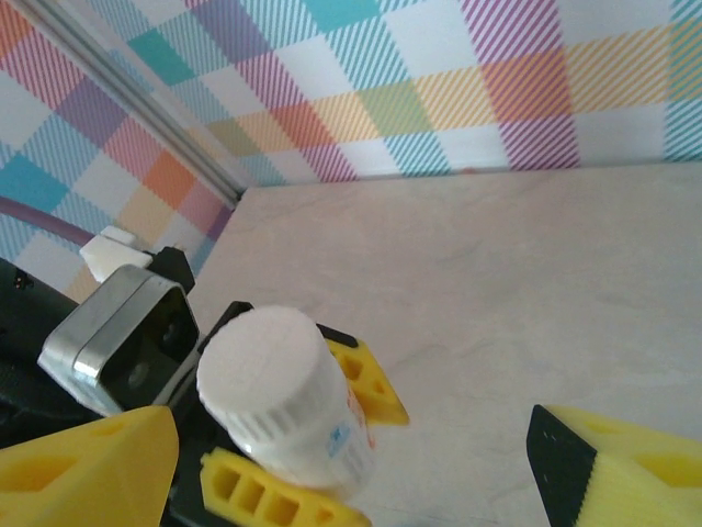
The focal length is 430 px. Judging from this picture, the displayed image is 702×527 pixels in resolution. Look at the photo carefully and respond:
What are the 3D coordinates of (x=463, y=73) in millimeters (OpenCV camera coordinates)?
(139, -226, 506)

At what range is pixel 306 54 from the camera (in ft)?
1.873

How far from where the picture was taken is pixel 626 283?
1.457 feet

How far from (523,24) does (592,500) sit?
0.480m

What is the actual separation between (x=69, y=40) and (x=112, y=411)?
771 mm

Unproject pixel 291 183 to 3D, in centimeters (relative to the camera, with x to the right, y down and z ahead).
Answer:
(-10.9, -16.1, 85.9)

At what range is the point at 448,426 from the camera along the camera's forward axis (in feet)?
1.492

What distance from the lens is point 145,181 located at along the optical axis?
81.6 centimetres

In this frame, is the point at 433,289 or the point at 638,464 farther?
the point at 433,289

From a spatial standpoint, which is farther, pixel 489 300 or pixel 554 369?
pixel 489 300

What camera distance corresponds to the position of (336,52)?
0.550 m

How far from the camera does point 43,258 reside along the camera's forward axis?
2.259 feet

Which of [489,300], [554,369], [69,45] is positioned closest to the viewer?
[554,369]

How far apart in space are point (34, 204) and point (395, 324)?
23.37 inches

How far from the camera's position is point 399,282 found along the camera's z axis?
0.591 meters

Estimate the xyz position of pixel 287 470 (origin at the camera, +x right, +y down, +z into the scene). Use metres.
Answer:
(-0.019, 0.068, 0.142)

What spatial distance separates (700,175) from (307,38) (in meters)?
0.482

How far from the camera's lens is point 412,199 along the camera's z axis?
2.179 ft

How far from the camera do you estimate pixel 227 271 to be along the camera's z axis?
0.798 meters

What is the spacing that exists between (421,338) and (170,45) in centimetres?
57.0

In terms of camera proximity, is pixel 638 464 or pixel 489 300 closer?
pixel 638 464

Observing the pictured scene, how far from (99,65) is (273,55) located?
34.5cm

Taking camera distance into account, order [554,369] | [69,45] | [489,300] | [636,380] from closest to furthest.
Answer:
[636,380]
[554,369]
[489,300]
[69,45]
